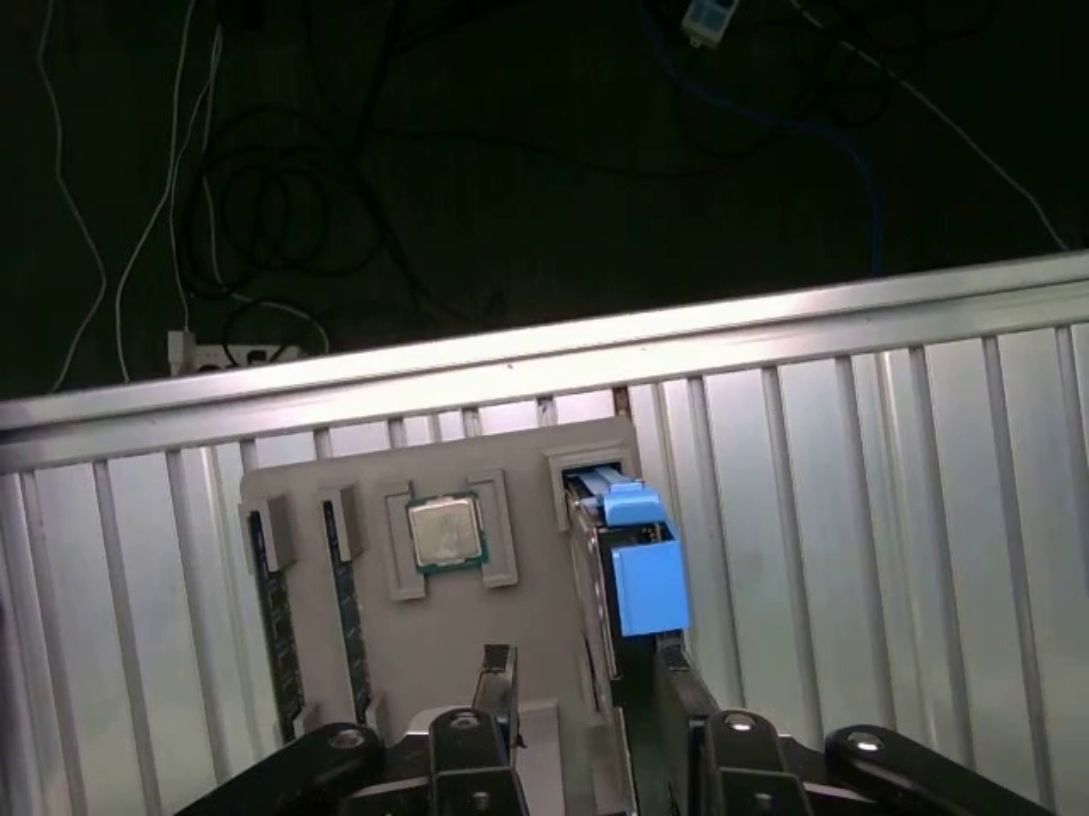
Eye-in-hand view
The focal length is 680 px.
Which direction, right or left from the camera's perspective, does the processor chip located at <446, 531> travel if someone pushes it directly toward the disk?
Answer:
right
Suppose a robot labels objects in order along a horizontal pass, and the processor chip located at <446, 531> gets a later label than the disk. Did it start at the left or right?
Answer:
right
